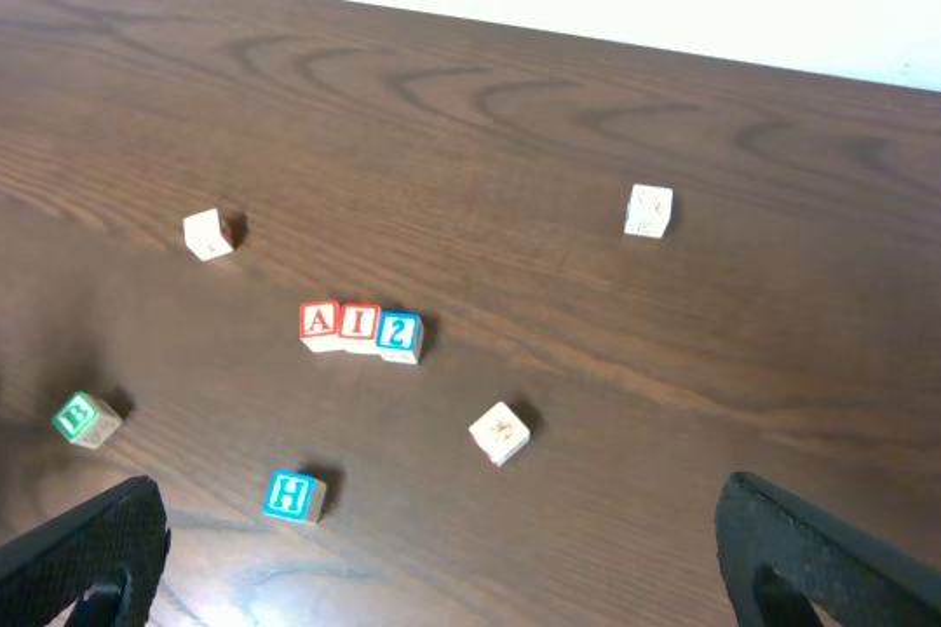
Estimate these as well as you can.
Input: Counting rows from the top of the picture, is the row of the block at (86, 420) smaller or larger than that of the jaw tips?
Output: Smaller.
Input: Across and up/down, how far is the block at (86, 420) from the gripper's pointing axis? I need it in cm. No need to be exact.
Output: 27 centimeters left and 19 centimeters down.
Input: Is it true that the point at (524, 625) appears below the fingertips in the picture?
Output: Yes.
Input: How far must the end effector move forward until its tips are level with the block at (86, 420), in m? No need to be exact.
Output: 0.28 meters.
